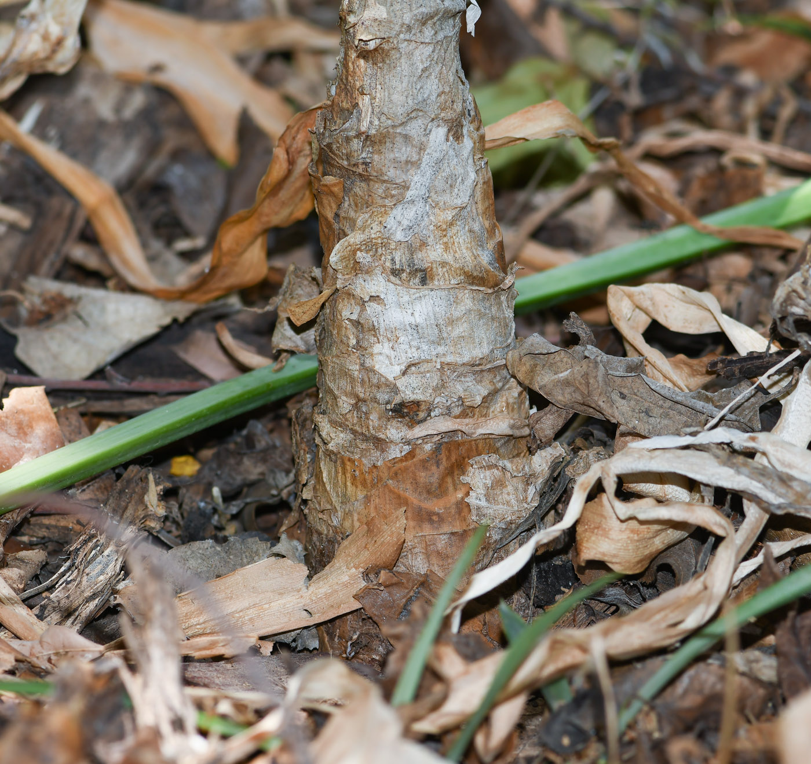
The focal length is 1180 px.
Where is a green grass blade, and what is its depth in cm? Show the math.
Position in the image: (435, 624)
Edge pixels: (395, 705), (480, 526)
Size in pixels = √((480 − 395)² + (705 − 526)²) = 198 px
True size ≈ 3.6 cm
Distance from the camera = focal length × true size / size in pixels = 1180 × 3.6 / 198 = 21.5 cm
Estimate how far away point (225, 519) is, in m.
0.307
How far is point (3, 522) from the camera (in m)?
0.281
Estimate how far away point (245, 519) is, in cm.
30.6
